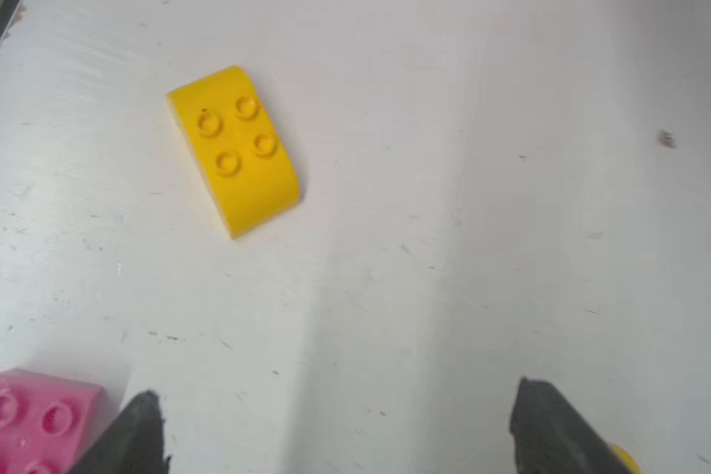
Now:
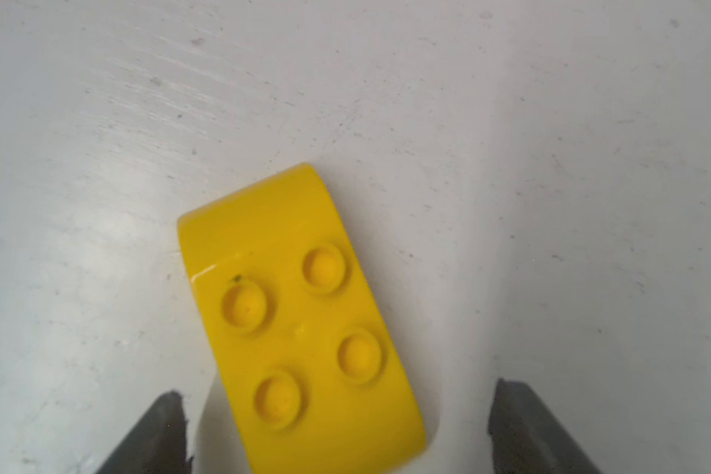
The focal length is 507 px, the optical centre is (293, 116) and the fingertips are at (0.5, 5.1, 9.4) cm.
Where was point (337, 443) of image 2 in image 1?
[257, 182]
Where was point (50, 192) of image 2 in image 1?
[86, 87]
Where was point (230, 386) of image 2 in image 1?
[203, 156]
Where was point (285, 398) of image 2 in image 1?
[230, 161]
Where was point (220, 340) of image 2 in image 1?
[197, 137]
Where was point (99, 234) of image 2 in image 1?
[116, 109]
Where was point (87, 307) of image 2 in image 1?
[114, 145]
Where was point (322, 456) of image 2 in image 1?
[250, 188]
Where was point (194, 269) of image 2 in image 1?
[180, 109]
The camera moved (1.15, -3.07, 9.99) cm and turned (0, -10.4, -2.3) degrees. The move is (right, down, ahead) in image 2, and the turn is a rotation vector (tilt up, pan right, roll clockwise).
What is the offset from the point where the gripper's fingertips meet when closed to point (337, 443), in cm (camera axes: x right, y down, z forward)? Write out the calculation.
In image 1: (257, 182)
Lens distortion: small
Corrected for the turn = (257, 182) rotated by (0, 10.4, 2.3) degrees = (347, 183)
Shift in y = 183 - 443 = -260 px
Pixels from centre = 183 - 116 = 67 px
Depth = (focal length * move down - pixels from centre * move ahead) / shift = (507 * (-3.07) - 67 * 9.99) / (-260) = (-1556.49 - 669.33) / (-260) = -2225.82 / (-260) = 8.6 cm
Right of the camera: about 0.7 cm
Down from the camera: about 5.2 cm
From the fingertips = (right, down, depth) - fingertips = (0.7, 5.2, 8.6) - (0.5, 5.1, 9.4) = (0.2, 0.1, -0.8) cm
Between the fingers? yes
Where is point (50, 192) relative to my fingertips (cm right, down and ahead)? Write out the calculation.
In image 1: (86, 87)
Lens distortion: small
Corrected for the turn = (86, 87) rotated by (0, 10.4, 2.3) degrees = (188, 83)
Shift in x = 188 - 50 = 138 px
Pixels from centre = 188 - 293 = -105 px
Depth = (focal length * move right - pixels from centre * move ahead) / shift = (507 * 1.15 - (-105) * 9.99) / 138 = (583.05 - (-1048.95)) / 138 = 1632 / 138 = 11.8 cm
Right of the camera = (x - centre x) * depth / focal length = (50 - 293) * 11.8 / 507 = -5.7 cm
Down from the camera = (y - centre y) * depth / focal length = (192 - 116) * 11.8 / 507 = 1.8 cm
From the fingertips = (right, down, depth) - fingertips = (-5.7, 1.8, 11.8) - (0.5, 5.1, 9.4) = (-6.2, -3.3, 2.4) cm
Between the fingers? no
